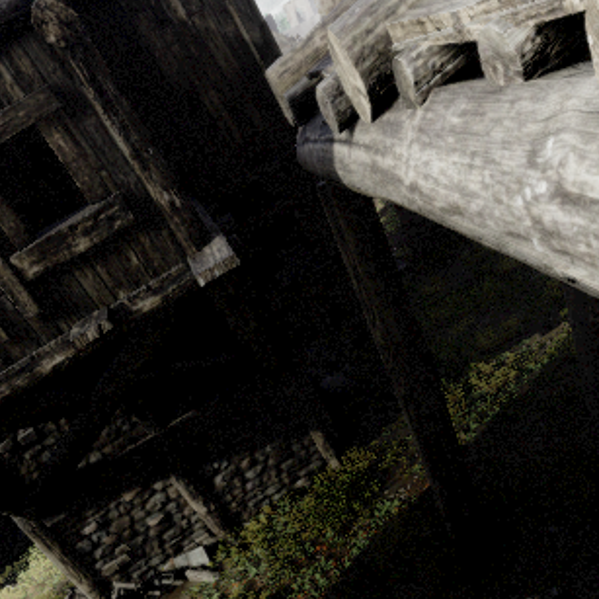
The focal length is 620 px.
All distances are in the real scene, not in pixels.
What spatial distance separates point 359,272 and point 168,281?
8.25ft

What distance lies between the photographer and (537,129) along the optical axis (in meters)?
1.84

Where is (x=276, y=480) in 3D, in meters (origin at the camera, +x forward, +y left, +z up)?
(10.89, 0.42, -3.30)

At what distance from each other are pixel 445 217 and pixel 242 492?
30.1 ft

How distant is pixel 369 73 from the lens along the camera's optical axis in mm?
3067

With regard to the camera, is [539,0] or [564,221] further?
[539,0]

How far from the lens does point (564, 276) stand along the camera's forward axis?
1.76 metres

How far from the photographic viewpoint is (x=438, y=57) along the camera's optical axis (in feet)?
9.02

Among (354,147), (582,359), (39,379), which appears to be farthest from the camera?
(39,379)

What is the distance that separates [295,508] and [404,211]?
10910 millimetres

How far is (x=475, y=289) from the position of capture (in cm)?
1470

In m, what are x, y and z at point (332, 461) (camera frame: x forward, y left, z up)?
(11.04, -0.61, -2.98)

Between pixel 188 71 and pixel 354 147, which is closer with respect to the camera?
pixel 354 147

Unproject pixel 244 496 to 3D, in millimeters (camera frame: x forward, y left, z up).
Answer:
(10794, 983, -3564)

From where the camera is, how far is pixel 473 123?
2.25 meters

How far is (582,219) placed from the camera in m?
1.57

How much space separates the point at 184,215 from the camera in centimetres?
720

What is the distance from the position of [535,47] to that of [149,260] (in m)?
5.78

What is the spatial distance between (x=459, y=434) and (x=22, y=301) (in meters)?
6.81

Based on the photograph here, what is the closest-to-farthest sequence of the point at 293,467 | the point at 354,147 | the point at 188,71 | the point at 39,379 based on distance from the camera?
the point at 354,147
the point at 39,379
the point at 188,71
the point at 293,467

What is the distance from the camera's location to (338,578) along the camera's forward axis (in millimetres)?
8307

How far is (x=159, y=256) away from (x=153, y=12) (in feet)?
11.6
